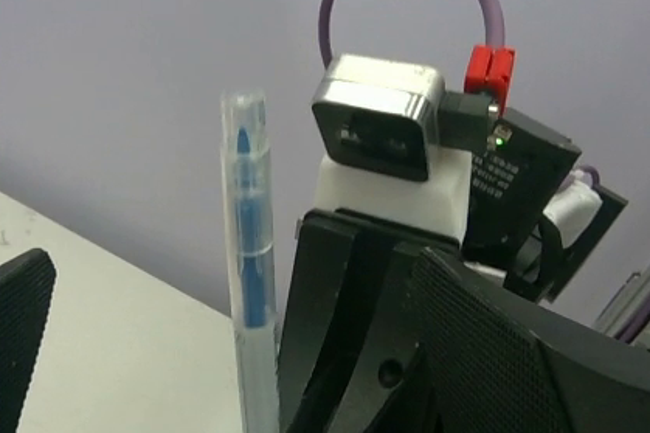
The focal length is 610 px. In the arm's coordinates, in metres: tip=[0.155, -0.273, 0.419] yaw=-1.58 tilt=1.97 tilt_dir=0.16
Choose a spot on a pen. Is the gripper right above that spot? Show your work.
Pen: pixel (261, 343)
Going straight down, the gripper lands: below the picture
Gap right in the picture ≈ 0.010 m
Gap up in the picture ≈ -0.013 m, ignoring height (the point only appears above the landing spot because of the viewpoint)
Picture right, in the arm's axes = (cos(yaw), sin(yaw)) = (cos(-1.58), sin(-1.58)) = (-0.009, -1.000)
Picture up, in the arm's axes = (-sin(yaw), cos(yaw)) = (1.000, -0.009)
Move = gap right × picture right + gap up × picture up = 0.010 × (-0.009, -1.000) + (-0.013) × (1.000, -0.009) = (-0.013, -0.010) m
New position = tip + move = (0.155, -0.273) + (-0.013, -0.010) = (0.142, -0.283) m
Distance to move = √((-0.013)² + (-0.010)²) = 0.016 m
Lined up (within 0.02 m)? 0.016 < 0.02, so yes
